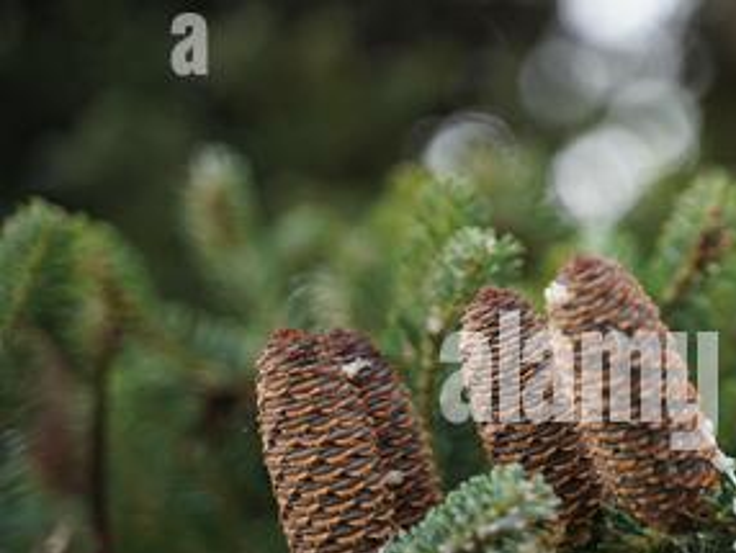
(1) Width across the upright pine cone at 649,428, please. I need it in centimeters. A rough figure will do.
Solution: 3 centimeters
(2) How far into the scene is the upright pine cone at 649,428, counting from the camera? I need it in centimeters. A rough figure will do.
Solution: 57 centimeters
